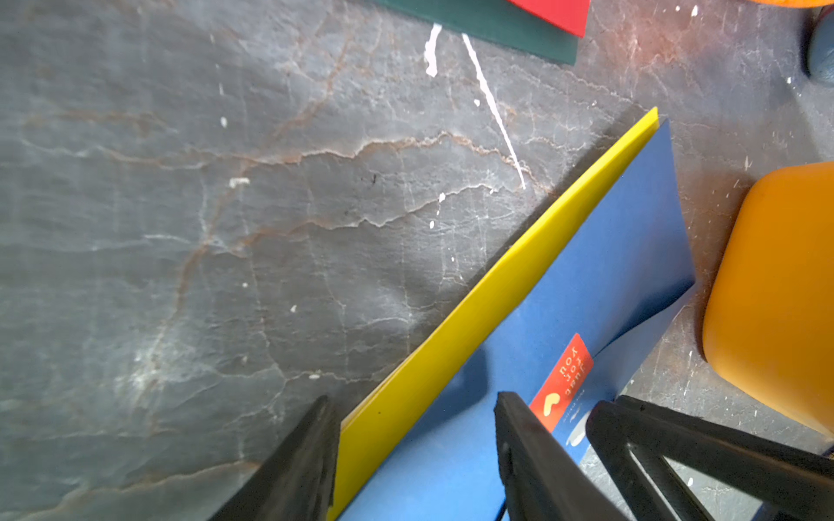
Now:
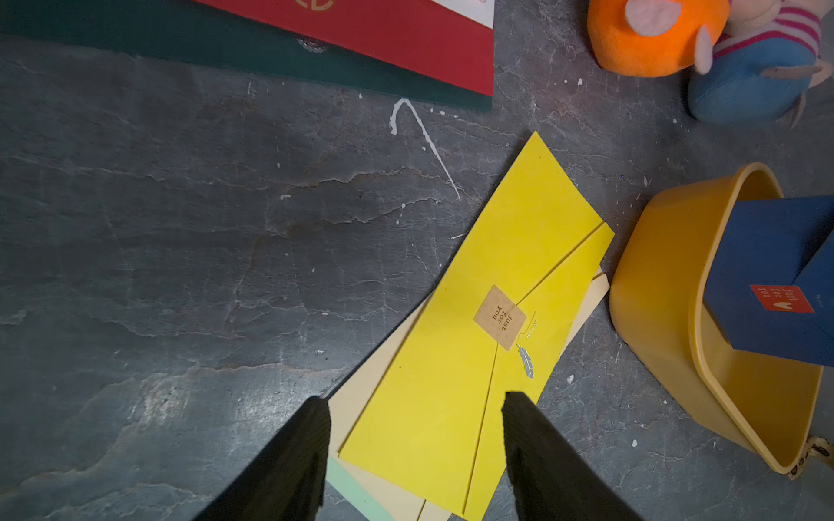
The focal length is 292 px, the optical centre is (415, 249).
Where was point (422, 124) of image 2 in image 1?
[477, 60]
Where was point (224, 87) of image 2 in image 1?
out of view
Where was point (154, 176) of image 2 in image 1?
out of view
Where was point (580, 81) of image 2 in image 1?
[695, 10]
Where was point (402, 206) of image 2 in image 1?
[439, 198]
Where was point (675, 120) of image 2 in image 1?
[790, 79]
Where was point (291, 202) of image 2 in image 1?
[251, 193]
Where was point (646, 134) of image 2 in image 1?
[757, 97]
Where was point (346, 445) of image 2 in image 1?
out of view
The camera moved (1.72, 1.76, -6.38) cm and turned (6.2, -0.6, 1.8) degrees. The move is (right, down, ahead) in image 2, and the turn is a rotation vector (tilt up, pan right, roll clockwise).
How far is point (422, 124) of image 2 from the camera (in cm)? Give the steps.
Match in image 1: (477, 60)
Lens distortion: small, but non-square pixels can throw off triangulation
Estimated depth ≈ 17.5 cm
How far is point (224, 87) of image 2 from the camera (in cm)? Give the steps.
Match in image 1: out of view, so can't triangulate
Estimated depth ≈ 13.4 cm
